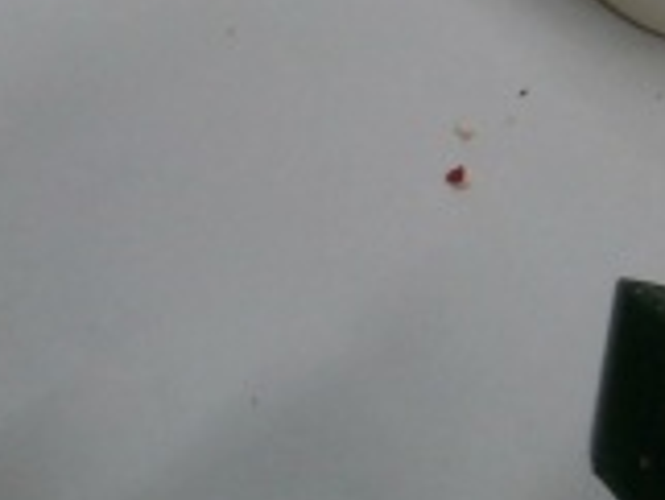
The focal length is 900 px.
Please tell me the depth of the surface at (563, 435) as seen from the camera. (in m) Leave out the unit.
0.136
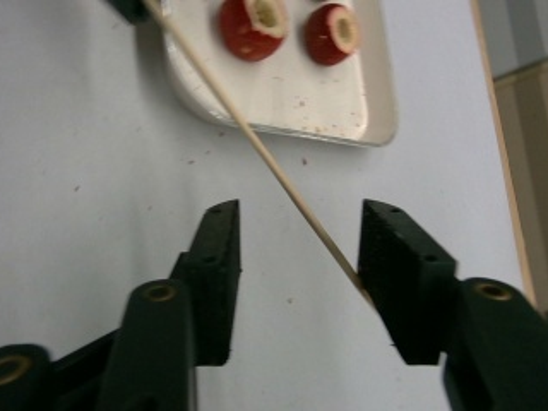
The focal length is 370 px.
Please tell me the depth of the surface at (327, 127) as seen from the camera. (in m) Leave out the unit.
0.207
